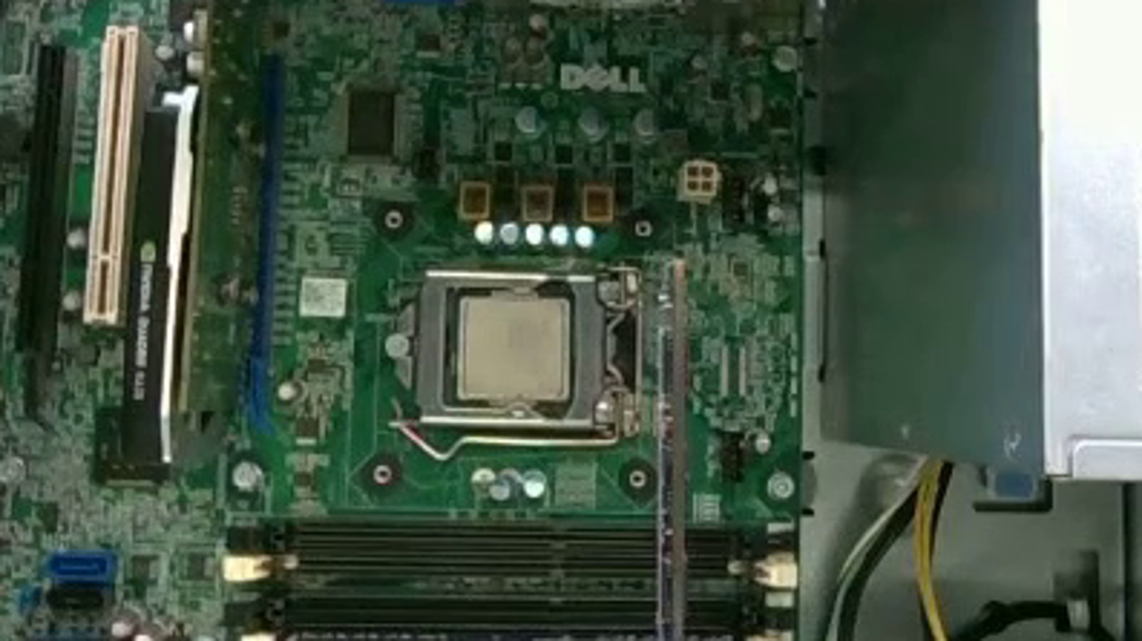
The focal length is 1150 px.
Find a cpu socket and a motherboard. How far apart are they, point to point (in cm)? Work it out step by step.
Cpu socket: at (527, 354), depth ≈ 33.4 cm
Motherboard: at (392, 311), depth ≈ 33.8 cm
Difference in the image plane ≈ 4.2 cm
Depth difference = 33.8 - 33.4 = 0.4 cm
Distance = √(difference in the image plane² + depth difference²) = √(4.2² + 0.4²) = 4.2 cm
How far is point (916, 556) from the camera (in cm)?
31.5
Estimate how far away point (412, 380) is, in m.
0.332
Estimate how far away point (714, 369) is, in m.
0.344
